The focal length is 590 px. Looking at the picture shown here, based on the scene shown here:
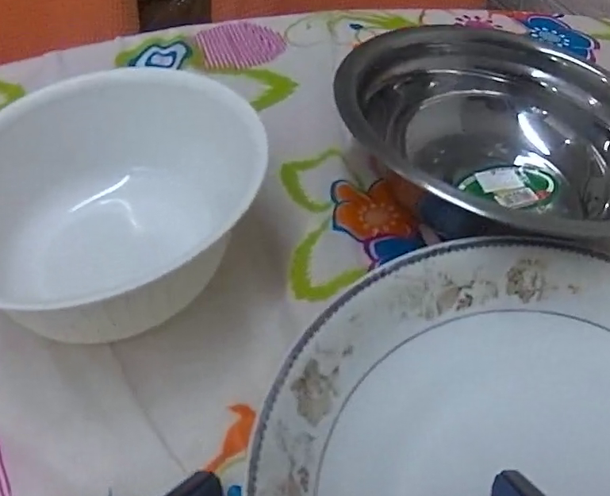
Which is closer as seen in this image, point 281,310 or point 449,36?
point 281,310

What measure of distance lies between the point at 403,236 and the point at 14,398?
155 millimetres

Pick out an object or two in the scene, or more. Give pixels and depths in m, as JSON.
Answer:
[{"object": "white bowl", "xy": [99, 209], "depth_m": 0.231}, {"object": "white plate", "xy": [535, 440], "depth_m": 0.166}]

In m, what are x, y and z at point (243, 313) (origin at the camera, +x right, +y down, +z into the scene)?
(-0.021, 0.022, 0.201)

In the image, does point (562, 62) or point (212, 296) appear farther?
point (562, 62)

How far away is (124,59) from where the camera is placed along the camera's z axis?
12.60 inches

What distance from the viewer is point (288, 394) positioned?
148 millimetres

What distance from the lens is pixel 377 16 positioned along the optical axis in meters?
0.37

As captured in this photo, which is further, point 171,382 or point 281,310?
point 281,310

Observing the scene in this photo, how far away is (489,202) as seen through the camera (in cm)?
18.4

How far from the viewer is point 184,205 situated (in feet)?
0.74

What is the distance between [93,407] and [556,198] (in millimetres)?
196

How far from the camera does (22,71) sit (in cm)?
31.6

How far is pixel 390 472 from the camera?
0.16 m

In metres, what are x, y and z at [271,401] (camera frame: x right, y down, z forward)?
(-0.009, 0.038, 0.145)

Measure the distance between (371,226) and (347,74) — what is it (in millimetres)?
62

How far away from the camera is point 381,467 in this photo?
15.8 cm

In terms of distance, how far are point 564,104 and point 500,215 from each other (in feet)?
0.34
